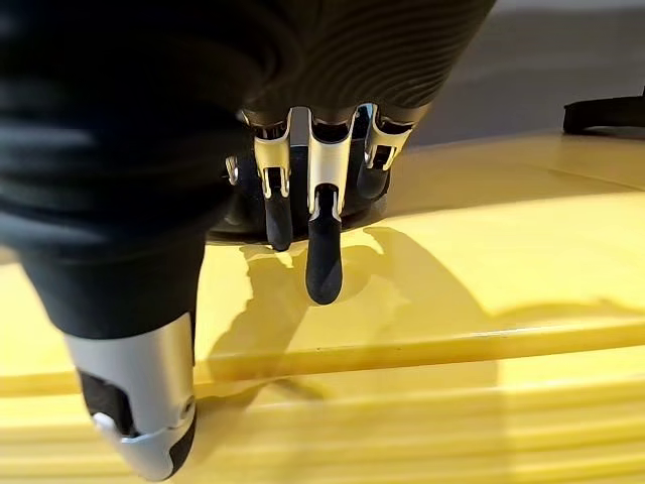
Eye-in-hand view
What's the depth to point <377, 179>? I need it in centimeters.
16.0cm from the camera.
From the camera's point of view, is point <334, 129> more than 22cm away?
No.
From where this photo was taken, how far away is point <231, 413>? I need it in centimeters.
10.0cm or so.
